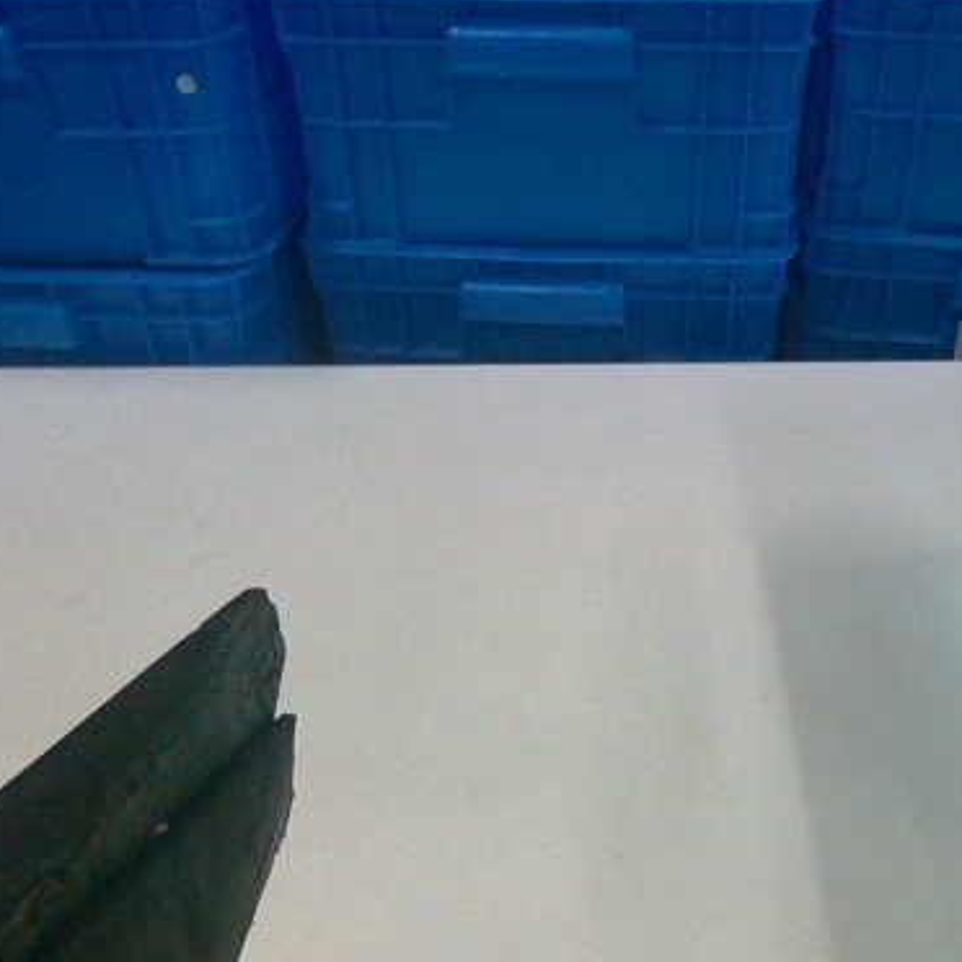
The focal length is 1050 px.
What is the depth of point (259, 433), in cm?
56.0
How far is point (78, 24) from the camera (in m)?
0.535
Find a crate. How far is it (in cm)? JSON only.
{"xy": [616, 115], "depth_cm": 59.7}
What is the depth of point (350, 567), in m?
0.472
